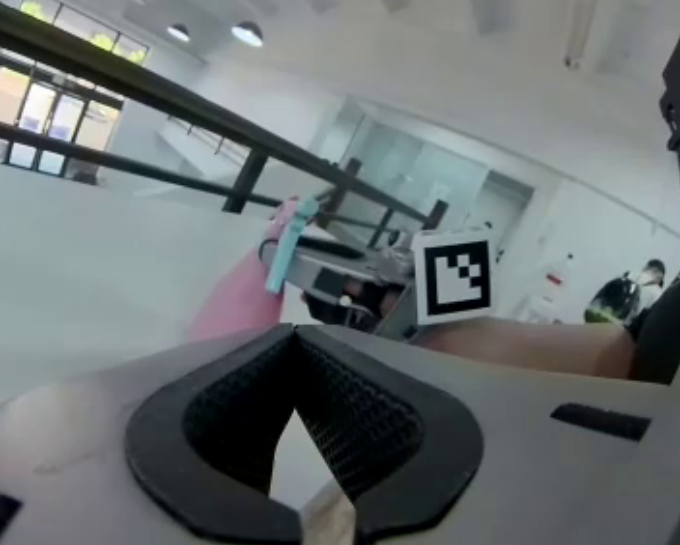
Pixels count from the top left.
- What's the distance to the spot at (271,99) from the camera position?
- 15.5 ft
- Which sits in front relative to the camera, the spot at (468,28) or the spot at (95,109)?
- the spot at (468,28)
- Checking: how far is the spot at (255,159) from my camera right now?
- 2.8 ft
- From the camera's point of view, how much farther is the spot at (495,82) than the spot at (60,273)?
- 9.7 ft
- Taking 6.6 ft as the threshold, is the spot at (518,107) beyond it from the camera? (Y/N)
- Y
